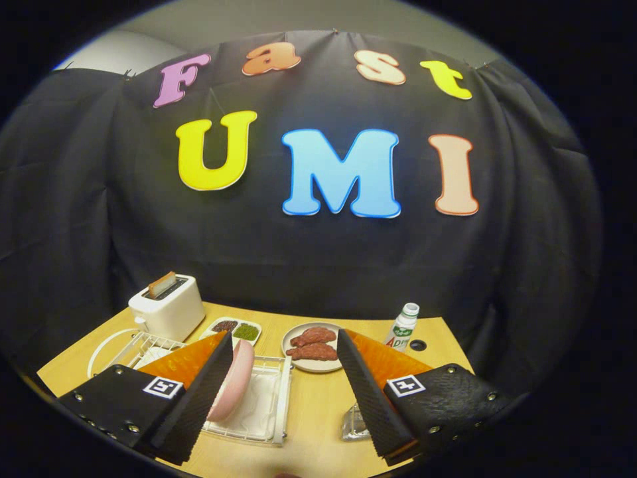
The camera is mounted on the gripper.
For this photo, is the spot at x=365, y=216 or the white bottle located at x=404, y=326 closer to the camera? The white bottle located at x=404, y=326.
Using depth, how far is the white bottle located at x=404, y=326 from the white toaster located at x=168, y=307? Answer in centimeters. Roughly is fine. 57 centimeters.
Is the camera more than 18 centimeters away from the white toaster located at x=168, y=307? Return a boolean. True
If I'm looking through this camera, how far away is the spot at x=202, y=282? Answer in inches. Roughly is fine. 29 inches.
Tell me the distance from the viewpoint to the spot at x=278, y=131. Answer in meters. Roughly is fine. 0.59 meters.
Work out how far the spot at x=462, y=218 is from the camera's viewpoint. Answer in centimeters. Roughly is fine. 59 centimeters.
